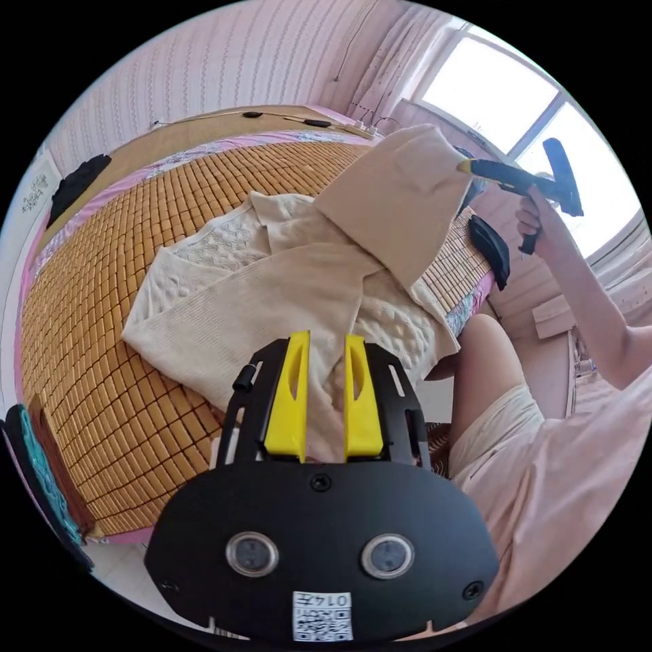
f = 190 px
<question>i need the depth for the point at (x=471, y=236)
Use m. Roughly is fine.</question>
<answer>About 0.58 m.</answer>
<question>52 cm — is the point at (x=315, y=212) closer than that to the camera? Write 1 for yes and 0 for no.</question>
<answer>1</answer>
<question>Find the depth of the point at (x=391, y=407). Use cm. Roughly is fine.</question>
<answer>7 cm.</answer>
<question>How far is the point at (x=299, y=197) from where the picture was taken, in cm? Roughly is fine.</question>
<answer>It's 39 cm away.</answer>
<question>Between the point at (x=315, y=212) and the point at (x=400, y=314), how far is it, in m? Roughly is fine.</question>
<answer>I get 0.28 m.</answer>
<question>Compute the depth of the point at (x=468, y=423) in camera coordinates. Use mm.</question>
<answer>That's 321 mm.</answer>
